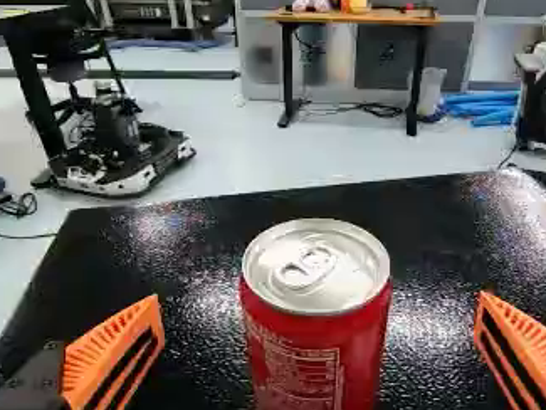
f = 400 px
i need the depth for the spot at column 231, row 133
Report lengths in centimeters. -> Approximately 271.1 cm
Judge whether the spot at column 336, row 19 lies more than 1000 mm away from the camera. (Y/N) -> Y
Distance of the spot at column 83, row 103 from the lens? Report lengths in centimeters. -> Approximately 279.8 cm
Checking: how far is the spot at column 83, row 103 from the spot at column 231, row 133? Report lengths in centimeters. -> Approximately 98.6 cm
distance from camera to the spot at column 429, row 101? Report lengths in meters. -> Approximately 2.682 m
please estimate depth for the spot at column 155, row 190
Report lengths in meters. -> Approximately 2.090 m
